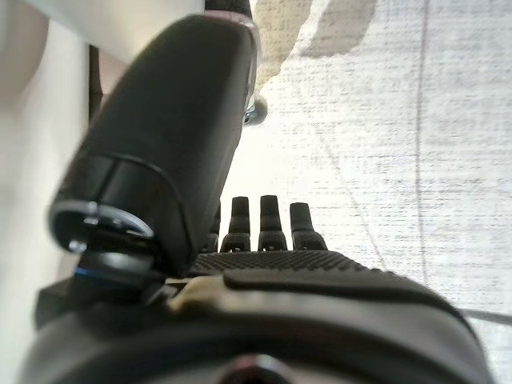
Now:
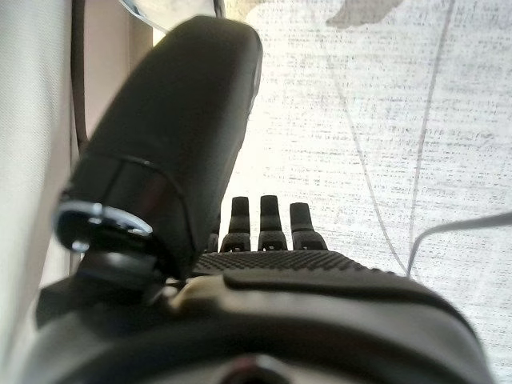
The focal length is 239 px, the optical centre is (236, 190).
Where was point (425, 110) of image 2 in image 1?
[412, 162]
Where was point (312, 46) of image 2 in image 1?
[300, 116]
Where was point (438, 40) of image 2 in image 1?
[413, 103]
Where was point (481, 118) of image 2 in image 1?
[465, 166]
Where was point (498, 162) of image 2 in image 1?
[490, 203]
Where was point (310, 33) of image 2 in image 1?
[298, 106]
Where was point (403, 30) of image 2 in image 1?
[380, 97]
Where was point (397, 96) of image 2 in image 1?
[384, 152]
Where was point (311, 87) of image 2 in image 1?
[304, 150]
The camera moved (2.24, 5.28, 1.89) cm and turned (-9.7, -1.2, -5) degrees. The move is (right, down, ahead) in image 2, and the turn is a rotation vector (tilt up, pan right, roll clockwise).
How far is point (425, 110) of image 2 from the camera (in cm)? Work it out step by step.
Same point in image 1: (412, 162)
Lens distortion: small
Without the rotation = (412, 162) rotated by (9.7, 1.2, 5) degrees = (429, 136)
Parallax in y = 136 − 110 = 26 px
Pixels from centre = 136 − 190 = -54 px
Depth = (focal length × move down − pixels from centre × move ahead) ÷ parallax = (239 × 5.28 − (-54) × 1.89) ÷ 26 = (1261.92 − (-102.06)) ÷ 26 = 1363.98 ÷ 26 = 52.5 cm
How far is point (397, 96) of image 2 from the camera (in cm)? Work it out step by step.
Same point in image 1: (384, 152)
Lens distortion: small
Without the rotation = (384, 152) rotated by (9.7, 1.2, 5) degrees = (402, 122)
Parallax in y = 122 − 96 = 26 px
Pixels from centre = 122 − 190 = -68 px
Depth = (focal length × move down − pixels from centre × move ahead) ÷ parallax = (239 × 5.28 − (-68) × 1.89) ÷ 26 = (1261.92 − (-128.52)) ÷ 26 = 1390.44 ÷ 26 = 53.5 cm
